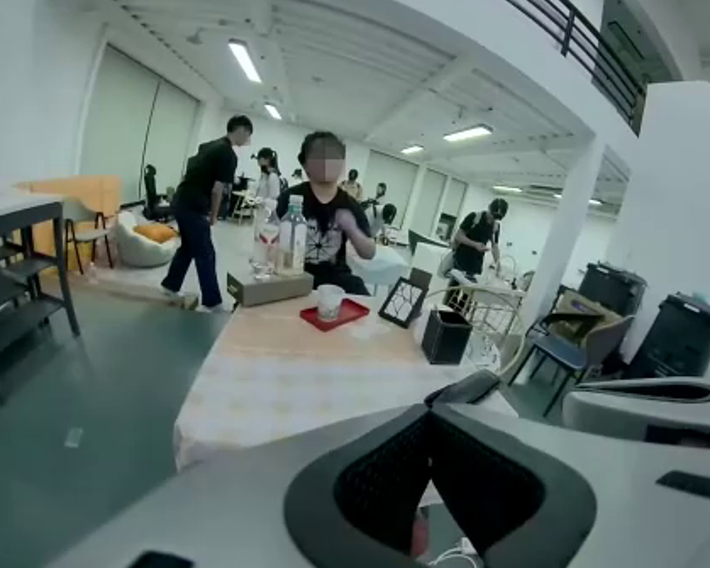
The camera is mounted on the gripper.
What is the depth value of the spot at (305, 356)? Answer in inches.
21.8 in
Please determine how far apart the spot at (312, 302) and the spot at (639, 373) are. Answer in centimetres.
250.7 cm
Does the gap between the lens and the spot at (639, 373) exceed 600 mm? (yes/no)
Yes
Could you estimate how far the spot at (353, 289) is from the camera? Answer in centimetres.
123.7 cm
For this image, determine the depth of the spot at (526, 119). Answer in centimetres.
247.0 cm
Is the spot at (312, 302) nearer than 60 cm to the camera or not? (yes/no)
No
